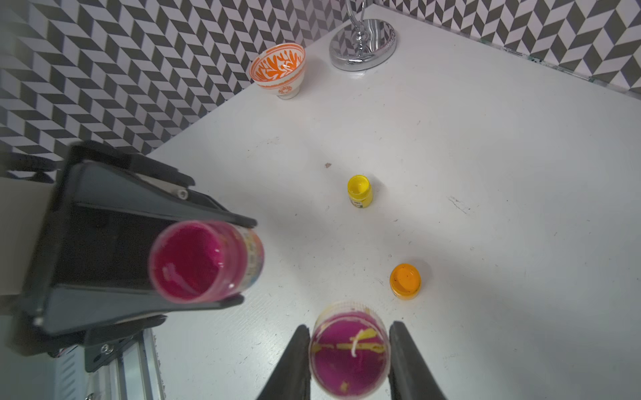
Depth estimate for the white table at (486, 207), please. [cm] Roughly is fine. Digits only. 29
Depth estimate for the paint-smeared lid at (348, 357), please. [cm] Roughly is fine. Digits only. 9
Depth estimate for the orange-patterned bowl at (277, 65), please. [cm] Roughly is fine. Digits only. 47
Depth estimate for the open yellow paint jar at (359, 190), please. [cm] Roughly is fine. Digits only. 31
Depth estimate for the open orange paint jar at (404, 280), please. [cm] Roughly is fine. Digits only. 24
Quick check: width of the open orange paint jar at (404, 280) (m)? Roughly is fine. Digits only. 0.03
